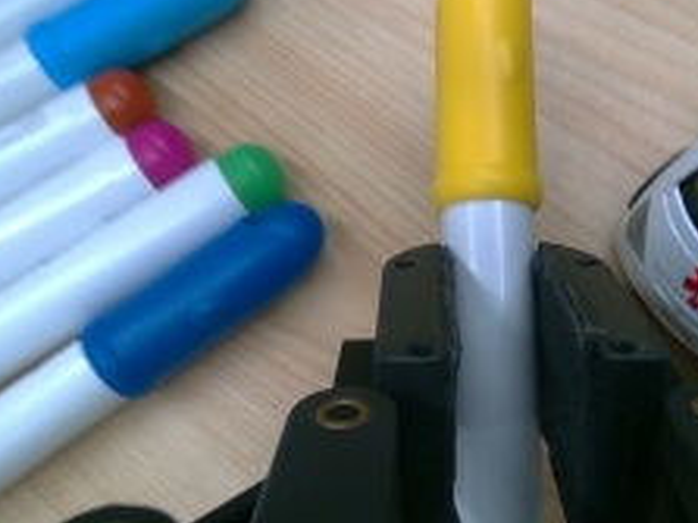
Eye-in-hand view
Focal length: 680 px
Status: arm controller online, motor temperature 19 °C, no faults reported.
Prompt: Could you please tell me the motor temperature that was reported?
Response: 19 °C

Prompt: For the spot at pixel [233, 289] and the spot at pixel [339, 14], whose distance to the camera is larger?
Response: The spot at pixel [339, 14]

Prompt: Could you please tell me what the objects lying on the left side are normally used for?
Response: They are normally used for writing or drawing.

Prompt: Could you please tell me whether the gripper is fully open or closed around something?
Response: The gripper is closed around an object held between its jaws.

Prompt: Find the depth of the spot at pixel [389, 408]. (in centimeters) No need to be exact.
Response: 7cm

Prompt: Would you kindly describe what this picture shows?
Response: A black gripper holds a white marker with a yellow cap above a wooden surface, with several white markers with colourful caps or ends on the left and part of a silver object on the right.

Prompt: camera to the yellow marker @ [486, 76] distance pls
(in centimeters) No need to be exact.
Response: 10cm

